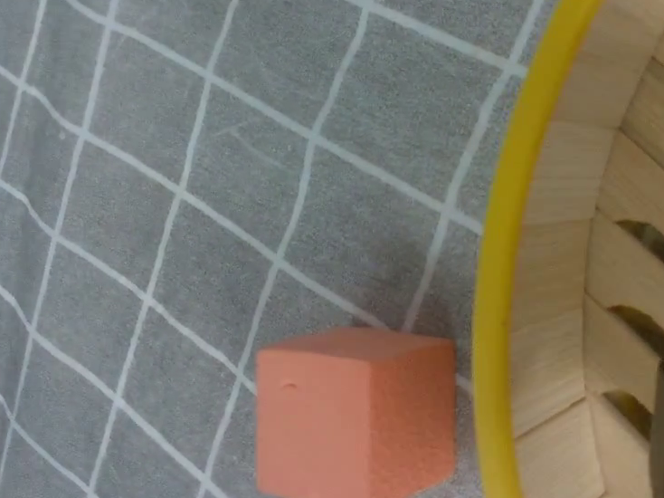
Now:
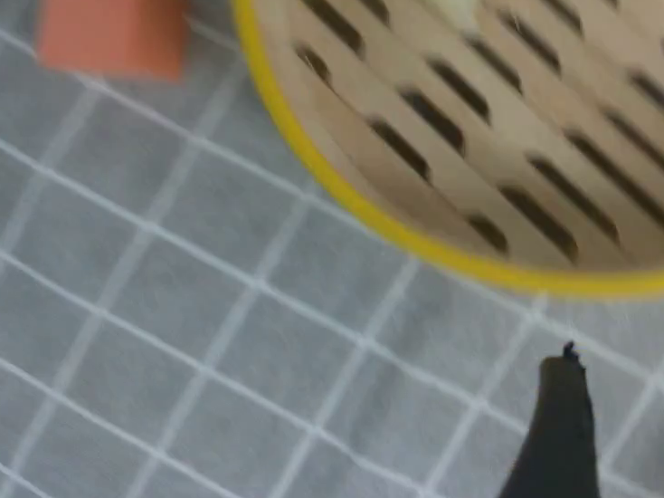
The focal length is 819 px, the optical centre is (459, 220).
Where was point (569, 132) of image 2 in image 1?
out of view
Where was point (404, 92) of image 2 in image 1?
out of view
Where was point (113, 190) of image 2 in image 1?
out of view
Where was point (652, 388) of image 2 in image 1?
out of view
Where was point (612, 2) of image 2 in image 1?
out of view
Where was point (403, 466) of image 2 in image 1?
out of view
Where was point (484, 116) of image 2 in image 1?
out of view
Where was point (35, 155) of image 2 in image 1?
out of view
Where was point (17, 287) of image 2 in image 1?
out of view
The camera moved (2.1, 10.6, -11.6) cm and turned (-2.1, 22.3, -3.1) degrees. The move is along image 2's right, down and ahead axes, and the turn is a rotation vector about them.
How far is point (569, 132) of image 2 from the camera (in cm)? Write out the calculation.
Match in image 1: out of view, so can't triangulate
Depth by eye ~ 27.1 cm
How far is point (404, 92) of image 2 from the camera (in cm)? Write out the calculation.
Match in image 1: out of view, so can't triangulate
Depth by eye ~ 27.4 cm
